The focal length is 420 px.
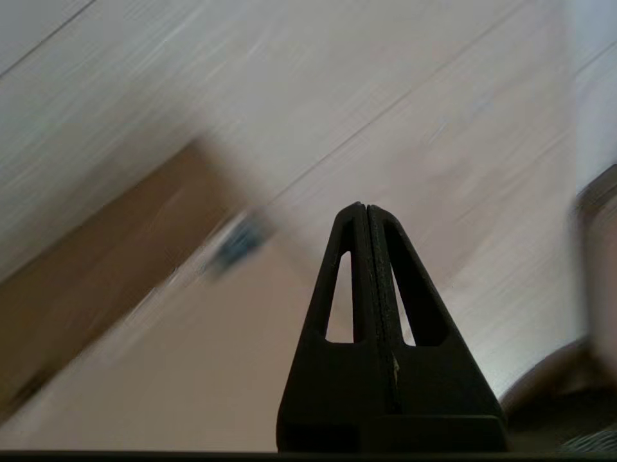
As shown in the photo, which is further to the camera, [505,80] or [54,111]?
[505,80]

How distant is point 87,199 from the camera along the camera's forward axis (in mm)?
317

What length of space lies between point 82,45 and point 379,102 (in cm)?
22.4

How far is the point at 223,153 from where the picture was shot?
0.332 meters

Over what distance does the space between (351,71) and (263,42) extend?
7.6 cm

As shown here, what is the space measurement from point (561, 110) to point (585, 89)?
32 millimetres

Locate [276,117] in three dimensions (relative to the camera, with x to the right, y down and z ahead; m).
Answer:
(-0.026, -0.091, 0.335)

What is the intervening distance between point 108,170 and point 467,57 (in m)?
0.313

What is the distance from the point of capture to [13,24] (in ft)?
0.786

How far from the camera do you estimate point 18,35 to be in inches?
9.58

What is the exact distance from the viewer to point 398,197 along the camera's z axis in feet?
1.406

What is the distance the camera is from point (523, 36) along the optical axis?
372mm

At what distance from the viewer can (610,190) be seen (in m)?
0.505

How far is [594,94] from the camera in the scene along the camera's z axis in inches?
17.37

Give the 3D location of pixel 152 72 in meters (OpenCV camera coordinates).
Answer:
(-0.104, -0.106, 0.283)

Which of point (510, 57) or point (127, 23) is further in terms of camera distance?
point (510, 57)

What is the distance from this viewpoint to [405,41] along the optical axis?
0.336 meters

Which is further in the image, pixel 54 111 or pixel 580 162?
pixel 580 162

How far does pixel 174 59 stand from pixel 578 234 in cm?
58.1

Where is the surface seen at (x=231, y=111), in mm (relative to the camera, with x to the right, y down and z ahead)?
(-58, -90, 319)
